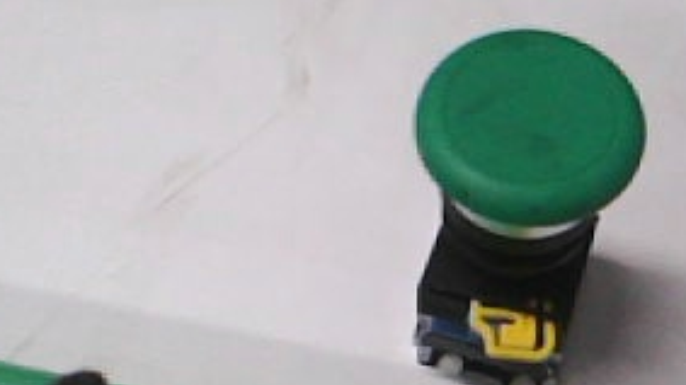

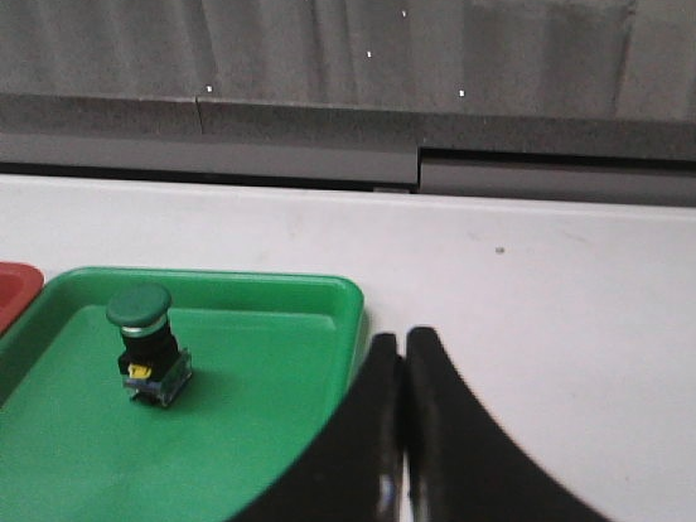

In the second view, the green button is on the left.
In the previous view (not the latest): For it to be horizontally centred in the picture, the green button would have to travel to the left.
